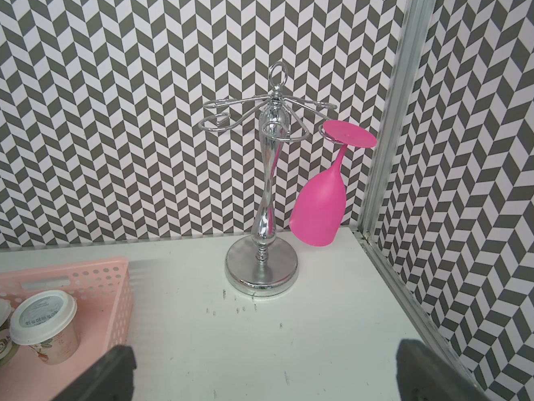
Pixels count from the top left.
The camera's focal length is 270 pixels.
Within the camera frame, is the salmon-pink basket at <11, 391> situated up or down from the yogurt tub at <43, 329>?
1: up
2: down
2
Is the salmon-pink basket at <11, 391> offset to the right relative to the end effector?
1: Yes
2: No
2
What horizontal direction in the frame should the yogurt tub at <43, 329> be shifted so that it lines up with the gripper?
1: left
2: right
2
